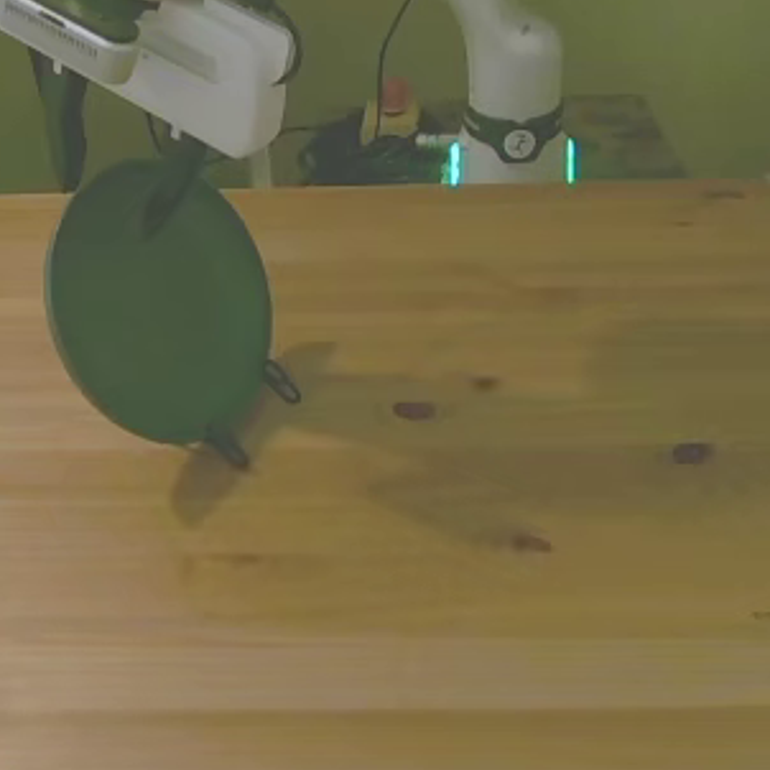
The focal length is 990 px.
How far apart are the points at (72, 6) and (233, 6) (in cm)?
10.4
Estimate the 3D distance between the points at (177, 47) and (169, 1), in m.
0.026
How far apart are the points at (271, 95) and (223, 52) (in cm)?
3.8
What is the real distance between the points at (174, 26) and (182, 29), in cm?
0.5
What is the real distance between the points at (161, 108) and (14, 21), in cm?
11.3
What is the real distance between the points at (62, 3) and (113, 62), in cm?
4.5
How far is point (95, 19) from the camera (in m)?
0.567
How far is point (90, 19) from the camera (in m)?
0.569
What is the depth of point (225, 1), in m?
0.536
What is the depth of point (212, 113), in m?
0.556
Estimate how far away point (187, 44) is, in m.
0.546
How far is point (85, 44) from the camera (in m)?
0.579
